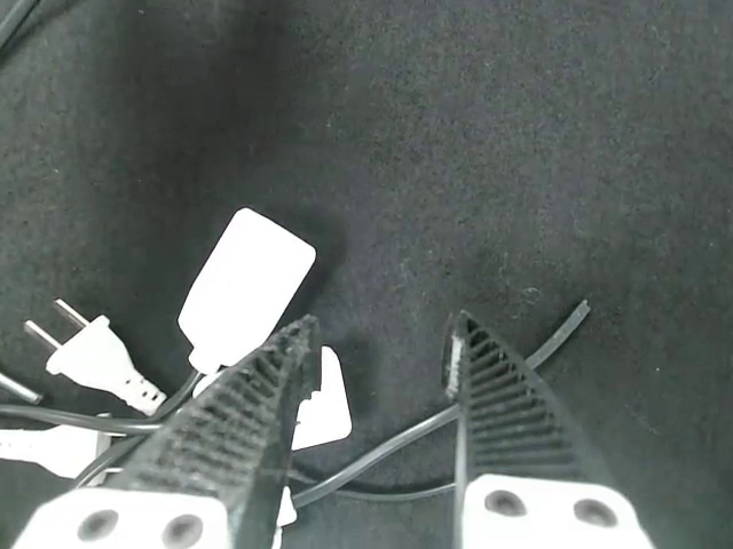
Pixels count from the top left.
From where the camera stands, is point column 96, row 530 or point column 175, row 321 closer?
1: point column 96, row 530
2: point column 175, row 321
1
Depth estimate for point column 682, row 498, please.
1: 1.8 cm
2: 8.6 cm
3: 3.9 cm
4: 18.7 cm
4
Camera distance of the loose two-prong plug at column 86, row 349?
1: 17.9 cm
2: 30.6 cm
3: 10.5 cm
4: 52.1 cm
1
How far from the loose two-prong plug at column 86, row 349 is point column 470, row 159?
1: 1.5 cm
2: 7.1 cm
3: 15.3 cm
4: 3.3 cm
3
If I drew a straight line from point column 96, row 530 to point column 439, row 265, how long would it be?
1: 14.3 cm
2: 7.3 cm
1
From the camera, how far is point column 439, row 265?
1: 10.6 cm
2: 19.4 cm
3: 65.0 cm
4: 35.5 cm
2
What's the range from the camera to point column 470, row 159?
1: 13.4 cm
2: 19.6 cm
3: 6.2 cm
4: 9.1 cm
2
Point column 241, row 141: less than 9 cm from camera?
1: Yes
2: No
2
